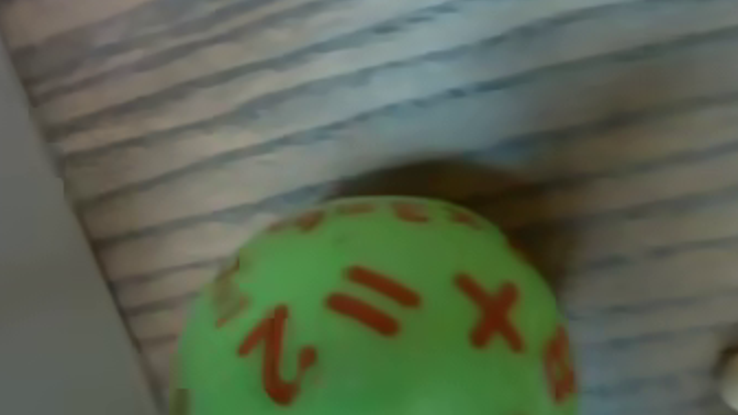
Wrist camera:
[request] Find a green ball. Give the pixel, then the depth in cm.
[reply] (x=372, y=402), 8.9 centimeters
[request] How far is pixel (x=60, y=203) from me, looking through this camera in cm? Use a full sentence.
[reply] The picture puts pixel (x=60, y=203) at a depth of 16.2 centimeters.
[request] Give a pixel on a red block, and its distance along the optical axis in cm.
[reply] This image doesn't seem to have a red block in it.
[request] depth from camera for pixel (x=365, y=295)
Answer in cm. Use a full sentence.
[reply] In this image, the depth of pixel (x=365, y=295) is roughly 9.6 centimeters.
